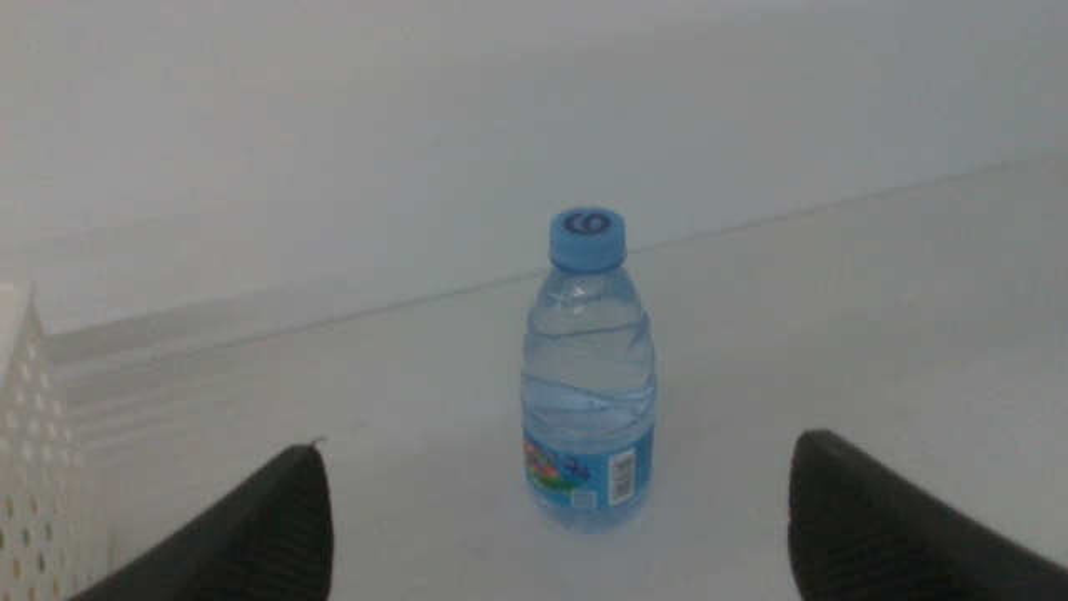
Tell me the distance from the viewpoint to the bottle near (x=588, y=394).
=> Looks like 32.6 cm.
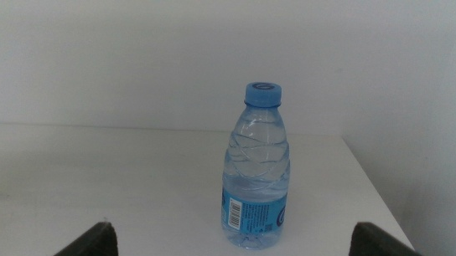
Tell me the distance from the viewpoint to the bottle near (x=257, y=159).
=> Looks like 34.5 cm.
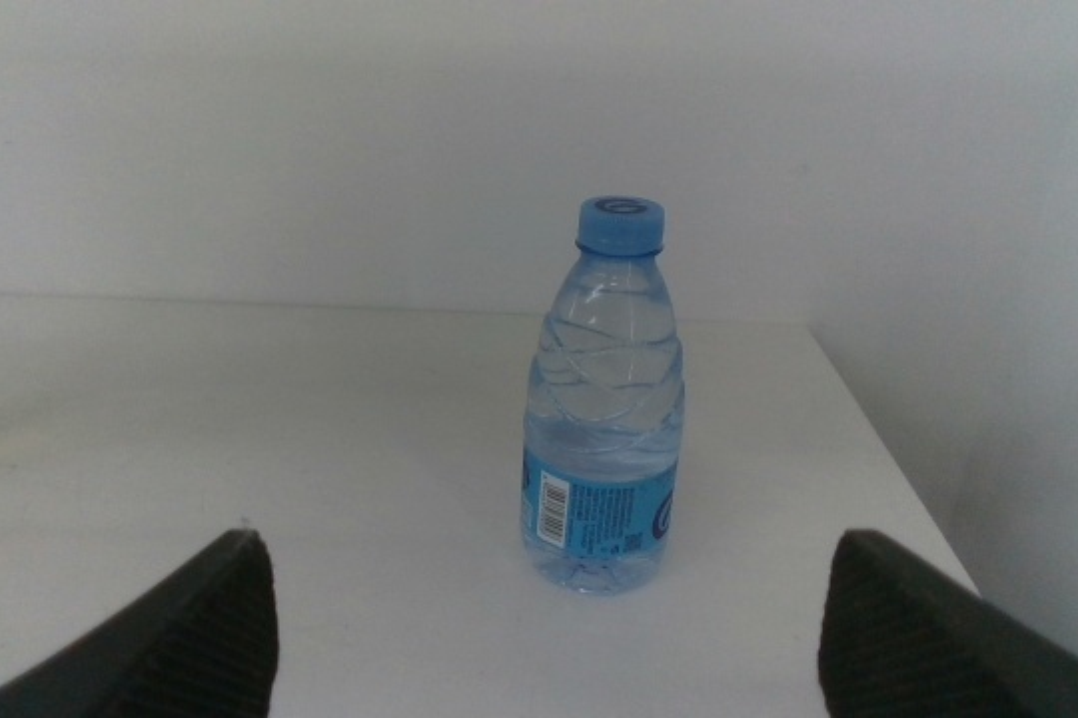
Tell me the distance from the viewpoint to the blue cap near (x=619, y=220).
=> Looks like 32.6 cm.
